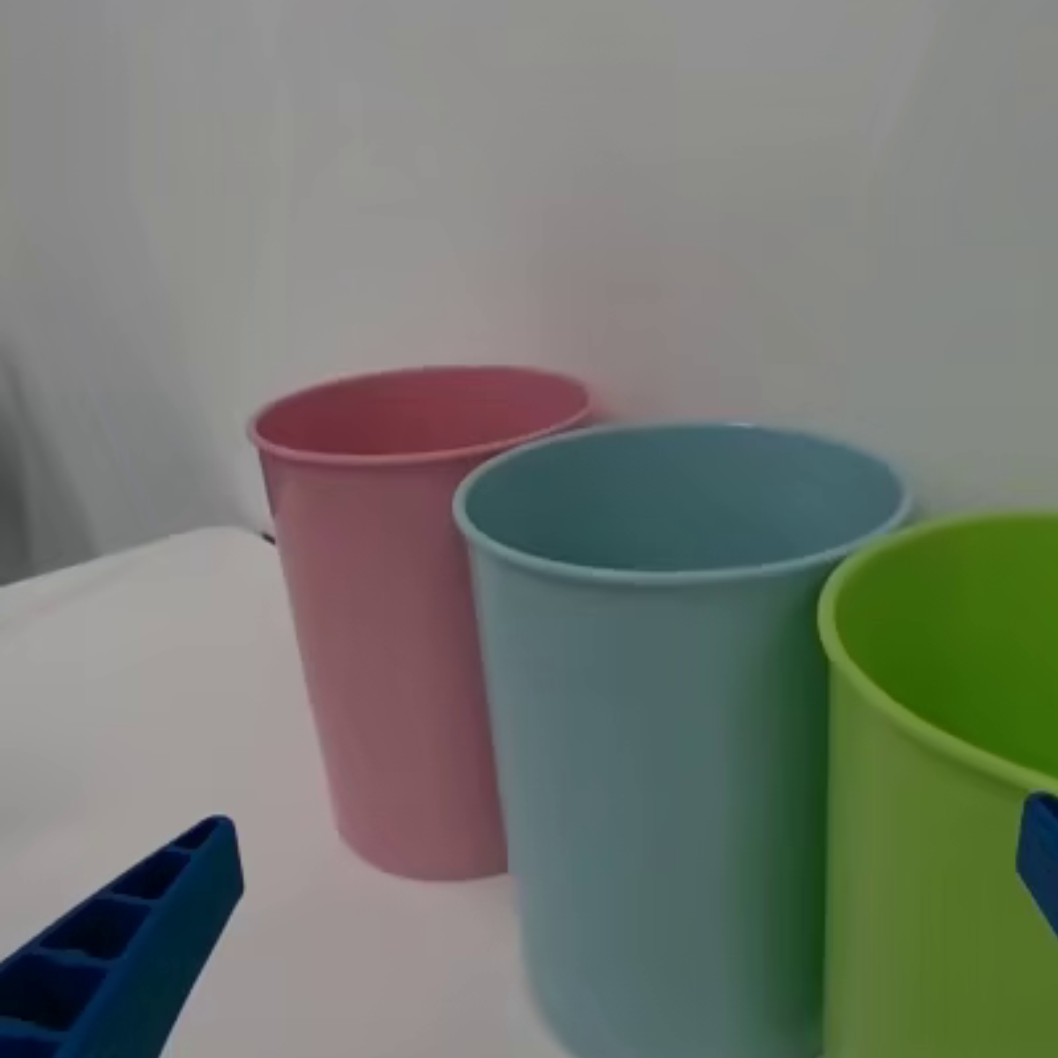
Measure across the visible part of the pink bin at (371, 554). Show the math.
Real size ~ 26.6 cm
Opposite edges: (420, 371), (420, 876)
Apparent size = 876 - 371 = 505 px
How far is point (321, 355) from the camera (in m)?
0.741
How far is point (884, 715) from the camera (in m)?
0.238
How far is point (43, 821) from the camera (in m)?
0.563
